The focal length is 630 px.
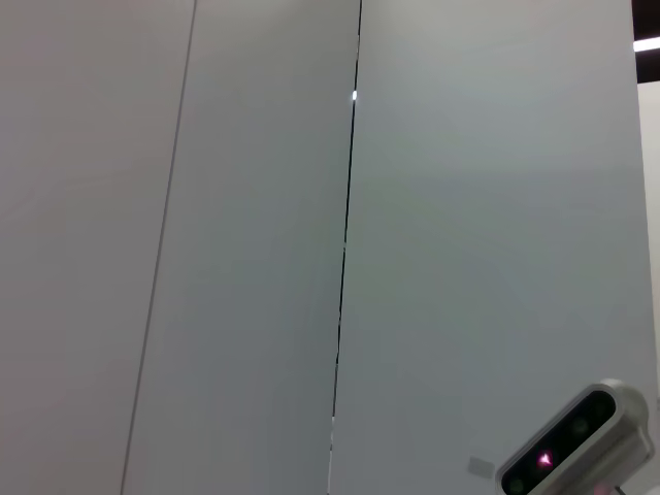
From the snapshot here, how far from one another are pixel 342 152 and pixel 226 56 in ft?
1.01

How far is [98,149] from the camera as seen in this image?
1.616 ft

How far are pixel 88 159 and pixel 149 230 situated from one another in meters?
0.08

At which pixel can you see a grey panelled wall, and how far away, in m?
[336,258], 0.902 m

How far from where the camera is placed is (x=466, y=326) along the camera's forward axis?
82.9 cm

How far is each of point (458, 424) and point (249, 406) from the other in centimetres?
28.6

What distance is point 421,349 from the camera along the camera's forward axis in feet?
2.77

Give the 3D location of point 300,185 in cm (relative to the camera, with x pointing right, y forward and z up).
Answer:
(-2.9, 80.9, 8.4)

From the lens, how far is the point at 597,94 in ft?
2.74

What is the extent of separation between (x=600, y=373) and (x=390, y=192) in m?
0.37

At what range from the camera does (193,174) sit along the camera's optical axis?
0.60 metres

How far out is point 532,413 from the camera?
77.1 centimetres

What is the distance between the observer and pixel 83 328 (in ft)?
1.55

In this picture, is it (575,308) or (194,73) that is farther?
(575,308)

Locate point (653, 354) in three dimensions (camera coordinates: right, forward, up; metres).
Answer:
(0.385, 0.740, -0.121)

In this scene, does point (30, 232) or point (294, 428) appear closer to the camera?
point (30, 232)

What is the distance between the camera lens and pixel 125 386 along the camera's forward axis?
0.51 meters

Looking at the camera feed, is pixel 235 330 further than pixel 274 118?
No
